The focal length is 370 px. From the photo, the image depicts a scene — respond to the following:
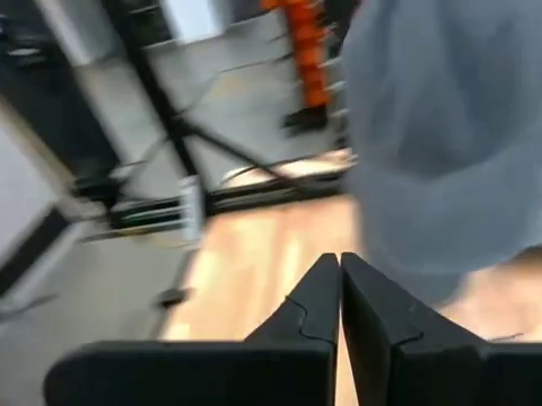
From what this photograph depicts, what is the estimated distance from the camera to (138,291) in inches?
80.08

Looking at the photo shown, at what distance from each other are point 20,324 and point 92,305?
0.42 meters

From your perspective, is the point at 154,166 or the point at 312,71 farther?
the point at 154,166

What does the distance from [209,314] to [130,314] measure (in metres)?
1.49

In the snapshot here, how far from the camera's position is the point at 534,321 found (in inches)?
17.06

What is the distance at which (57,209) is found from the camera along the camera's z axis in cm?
257.4

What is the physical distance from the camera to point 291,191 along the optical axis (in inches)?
31.36

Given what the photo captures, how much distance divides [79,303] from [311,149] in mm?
1740

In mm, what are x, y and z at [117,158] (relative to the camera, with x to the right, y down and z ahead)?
(-1320, -388, 3263)

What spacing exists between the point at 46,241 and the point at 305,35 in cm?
220.0

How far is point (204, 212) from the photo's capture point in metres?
0.83

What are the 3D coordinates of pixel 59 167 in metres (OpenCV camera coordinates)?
(-1.472, -0.249, 2.647)

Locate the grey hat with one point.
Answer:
[445,135]

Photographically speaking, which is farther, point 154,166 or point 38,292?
point 154,166

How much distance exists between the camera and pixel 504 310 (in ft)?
1.50

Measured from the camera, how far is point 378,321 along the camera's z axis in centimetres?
6.4

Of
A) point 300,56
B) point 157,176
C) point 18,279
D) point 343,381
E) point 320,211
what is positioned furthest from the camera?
point 157,176

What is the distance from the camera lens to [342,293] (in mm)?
85
